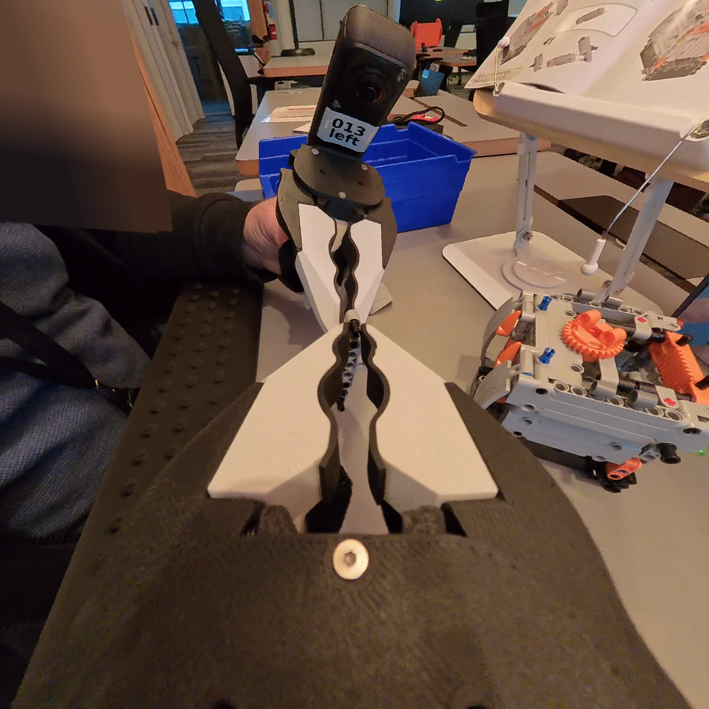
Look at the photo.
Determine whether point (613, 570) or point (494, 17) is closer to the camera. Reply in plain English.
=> The nearer one is point (613, 570).
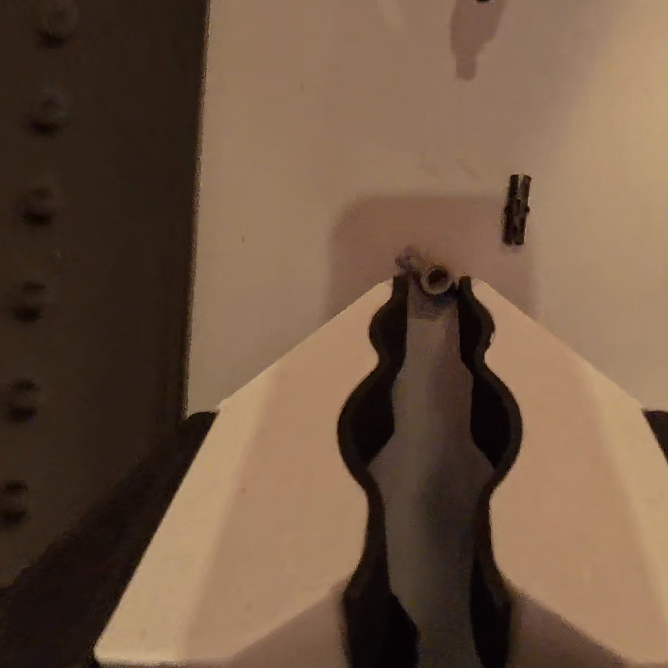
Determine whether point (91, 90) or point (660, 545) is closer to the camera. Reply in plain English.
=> The nearer one is point (660, 545).
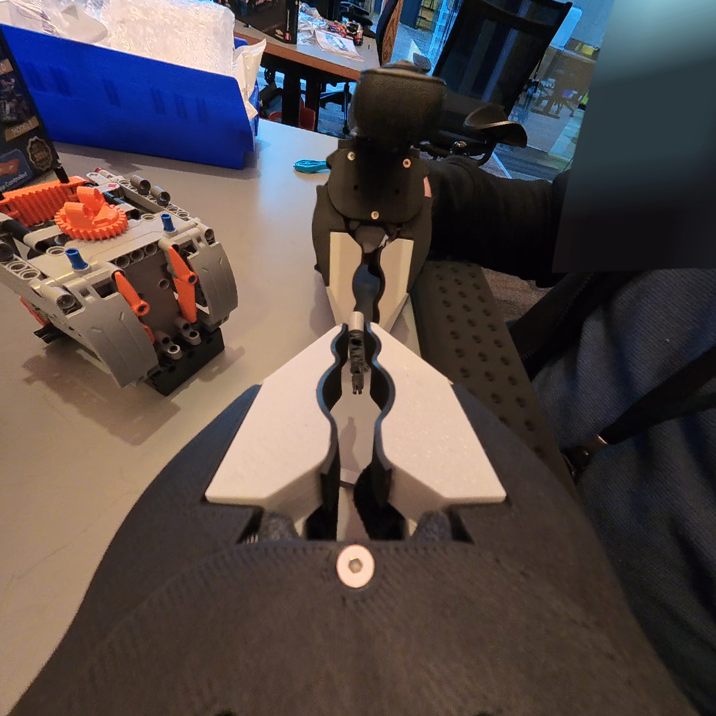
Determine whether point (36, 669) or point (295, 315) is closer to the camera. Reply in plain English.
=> The nearer one is point (36, 669).
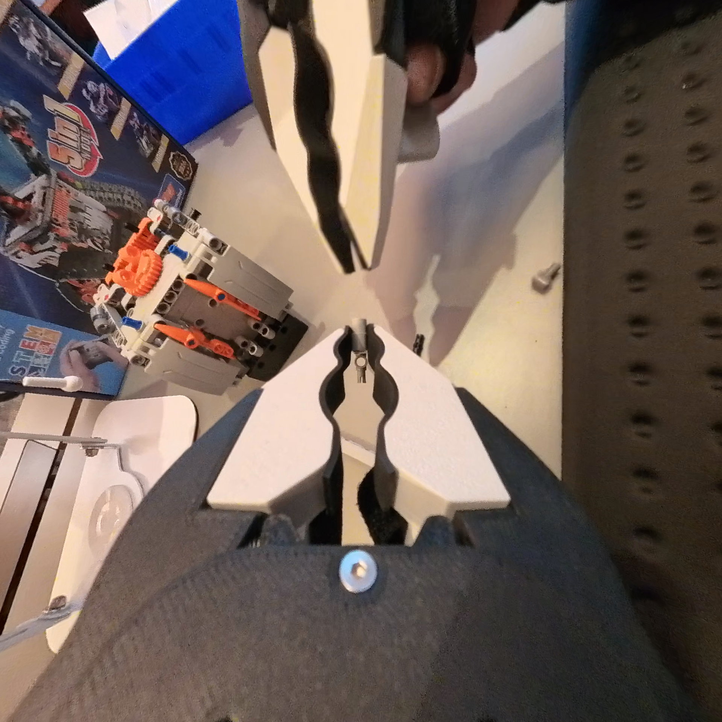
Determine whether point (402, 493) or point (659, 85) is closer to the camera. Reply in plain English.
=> The nearer one is point (402, 493).
